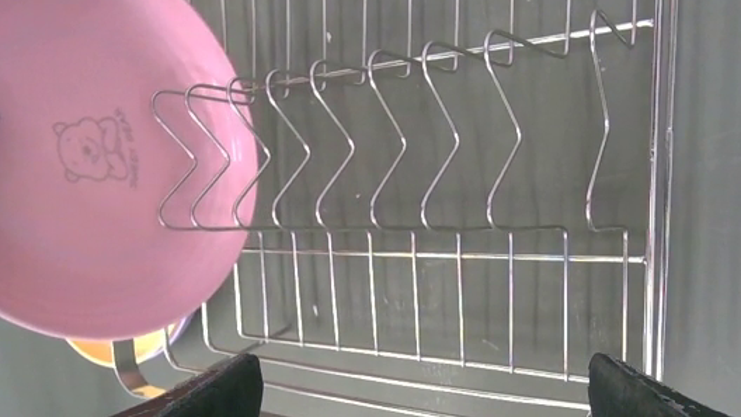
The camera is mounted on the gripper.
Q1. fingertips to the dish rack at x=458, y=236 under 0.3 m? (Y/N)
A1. Y

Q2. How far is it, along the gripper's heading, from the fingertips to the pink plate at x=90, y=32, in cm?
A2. 19.3 cm

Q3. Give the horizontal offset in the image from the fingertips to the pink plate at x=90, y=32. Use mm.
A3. left 169 mm

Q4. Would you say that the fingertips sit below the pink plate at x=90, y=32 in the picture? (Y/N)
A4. Y

